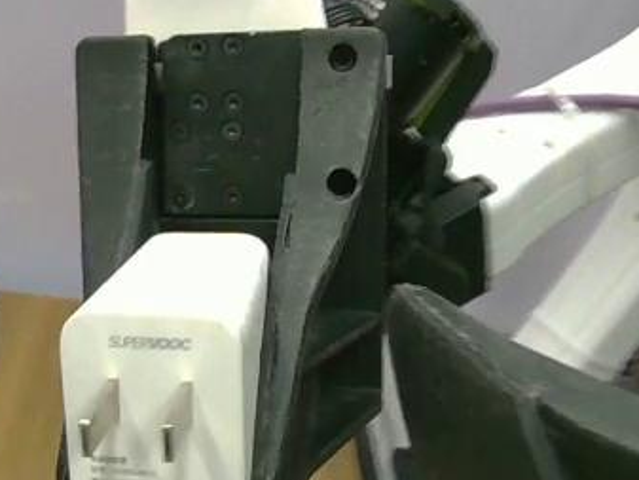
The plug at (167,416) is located 2.7 cm from the end effector's fingertips.
